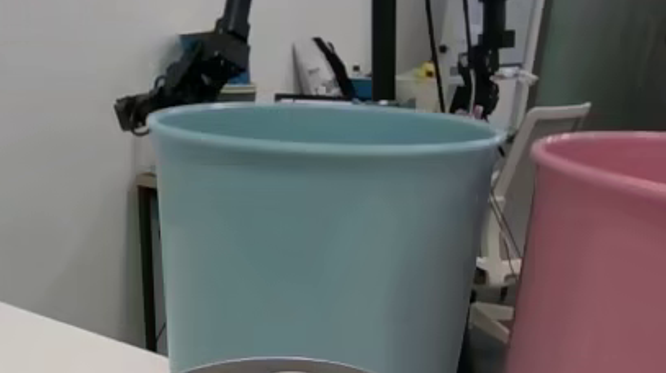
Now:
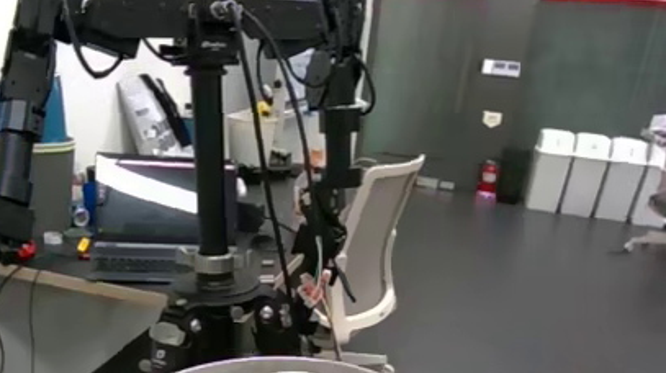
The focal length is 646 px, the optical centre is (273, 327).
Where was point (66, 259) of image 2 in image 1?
hidden
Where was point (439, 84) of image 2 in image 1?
[618, 61]
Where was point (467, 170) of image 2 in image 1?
hidden
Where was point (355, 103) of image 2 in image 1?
out of view
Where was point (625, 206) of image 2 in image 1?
out of view
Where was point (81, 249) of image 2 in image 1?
hidden
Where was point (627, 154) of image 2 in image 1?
out of view
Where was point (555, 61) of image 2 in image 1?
out of view
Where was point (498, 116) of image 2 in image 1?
out of view
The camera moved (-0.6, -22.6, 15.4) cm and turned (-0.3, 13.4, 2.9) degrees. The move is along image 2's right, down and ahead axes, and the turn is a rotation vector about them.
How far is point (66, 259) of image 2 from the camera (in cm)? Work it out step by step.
Same point in image 1: hidden, so can't triangulate
Estimated depth ≈ 152.0 cm
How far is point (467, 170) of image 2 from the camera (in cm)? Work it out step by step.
Same point in image 1: hidden, so can't triangulate
Estimated depth ≈ 625.1 cm
